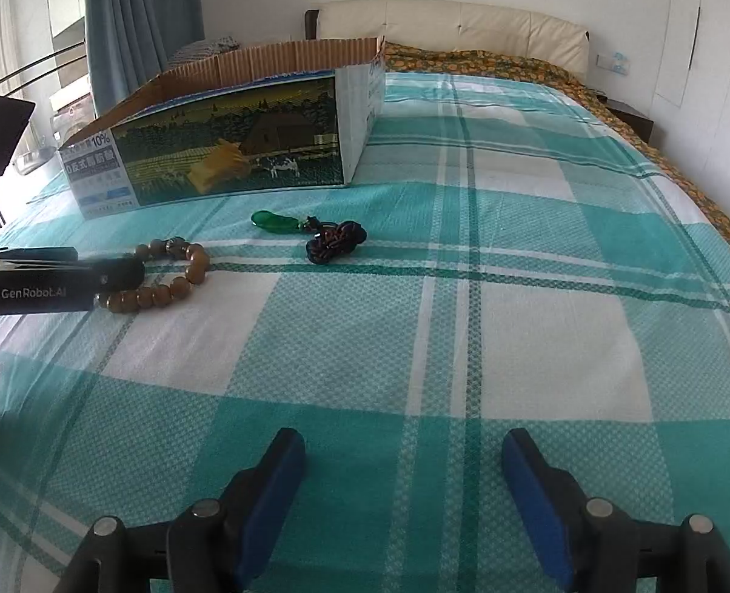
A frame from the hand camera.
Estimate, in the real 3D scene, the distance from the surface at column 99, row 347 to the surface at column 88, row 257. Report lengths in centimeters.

11.7 cm

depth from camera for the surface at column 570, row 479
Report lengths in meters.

0.074 m

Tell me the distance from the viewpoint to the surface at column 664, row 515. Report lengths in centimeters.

8.0 cm

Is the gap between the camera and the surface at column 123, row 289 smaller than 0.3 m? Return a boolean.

True

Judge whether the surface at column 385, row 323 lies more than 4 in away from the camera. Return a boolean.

True

